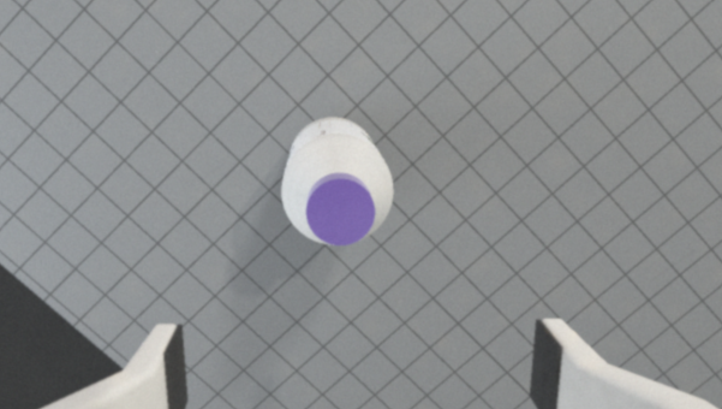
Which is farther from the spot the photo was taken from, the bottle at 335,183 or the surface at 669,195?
It would be the surface at 669,195.
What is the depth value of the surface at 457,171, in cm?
37.3 centimetres, roughly.
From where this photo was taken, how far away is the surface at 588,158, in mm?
378 millimetres from the camera.
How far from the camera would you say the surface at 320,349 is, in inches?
Roughly 15.7 inches.
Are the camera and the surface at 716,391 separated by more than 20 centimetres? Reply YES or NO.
YES
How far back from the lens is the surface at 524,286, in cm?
Close to 39.8 centimetres.
